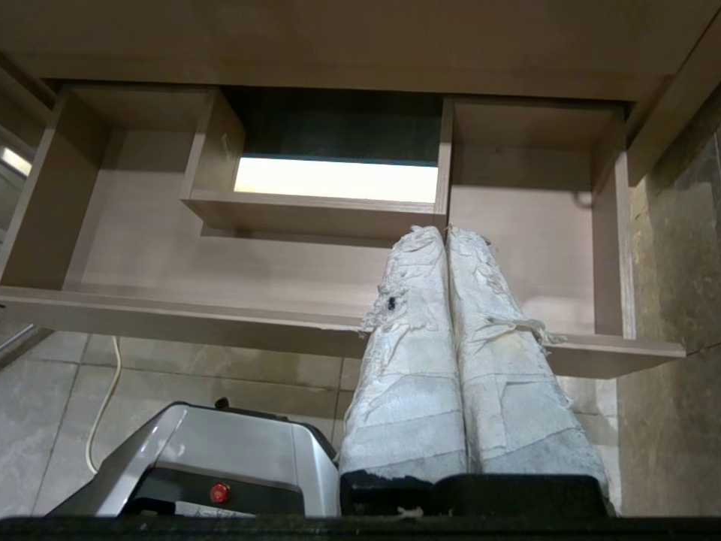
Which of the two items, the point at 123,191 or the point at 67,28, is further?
the point at 123,191

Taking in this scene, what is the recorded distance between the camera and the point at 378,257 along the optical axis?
0.82 meters

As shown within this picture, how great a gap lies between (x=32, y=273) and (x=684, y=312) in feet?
3.35

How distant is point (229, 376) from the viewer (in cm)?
105.1

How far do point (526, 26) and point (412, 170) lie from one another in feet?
1.23

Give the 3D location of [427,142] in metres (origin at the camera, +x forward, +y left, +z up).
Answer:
(0.921, -0.130, 0.247)

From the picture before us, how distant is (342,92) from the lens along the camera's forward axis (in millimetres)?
970

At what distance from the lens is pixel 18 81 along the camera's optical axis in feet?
2.71

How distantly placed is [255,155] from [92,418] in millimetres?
654

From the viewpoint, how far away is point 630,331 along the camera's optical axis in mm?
603

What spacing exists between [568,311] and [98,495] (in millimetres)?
787

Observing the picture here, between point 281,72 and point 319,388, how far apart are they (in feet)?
2.01

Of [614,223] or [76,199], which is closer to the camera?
[614,223]

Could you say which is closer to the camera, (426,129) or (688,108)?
(688,108)

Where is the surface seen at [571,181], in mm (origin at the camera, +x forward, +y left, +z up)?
(812, -368, 156)

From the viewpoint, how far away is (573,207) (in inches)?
31.31

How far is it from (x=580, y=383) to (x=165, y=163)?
91.2cm

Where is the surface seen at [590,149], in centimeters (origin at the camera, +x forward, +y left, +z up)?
(81.8, -40.6, 21.3)

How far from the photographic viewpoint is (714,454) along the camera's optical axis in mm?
572

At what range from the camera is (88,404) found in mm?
1072

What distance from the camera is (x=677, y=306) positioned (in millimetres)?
692
